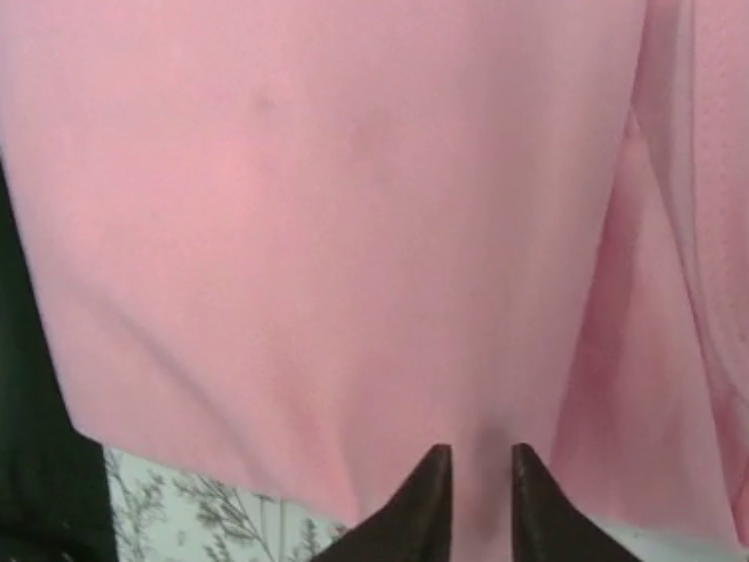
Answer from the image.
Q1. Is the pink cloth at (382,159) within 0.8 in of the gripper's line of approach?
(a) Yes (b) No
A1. b

